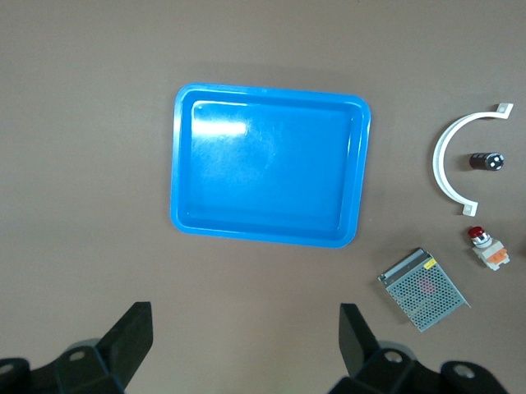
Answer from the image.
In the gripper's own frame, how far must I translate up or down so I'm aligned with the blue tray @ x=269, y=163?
92 millimeters up
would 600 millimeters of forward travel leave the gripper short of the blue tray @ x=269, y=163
No
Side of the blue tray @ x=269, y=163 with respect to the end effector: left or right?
Right
